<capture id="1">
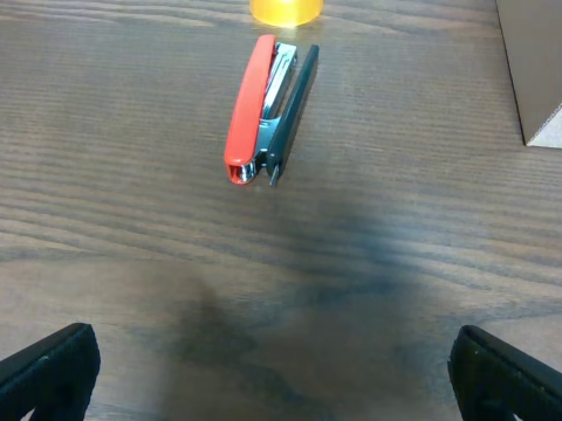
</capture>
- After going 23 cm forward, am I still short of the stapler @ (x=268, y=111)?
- no
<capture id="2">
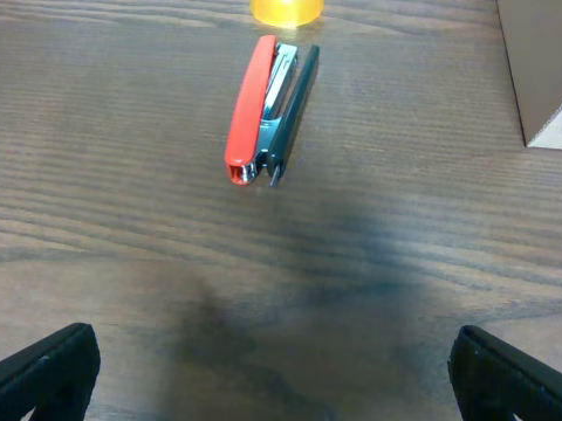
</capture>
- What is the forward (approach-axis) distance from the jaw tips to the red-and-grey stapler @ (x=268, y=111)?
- Something like 14 cm.
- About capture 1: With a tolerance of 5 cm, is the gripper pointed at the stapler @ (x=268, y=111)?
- yes
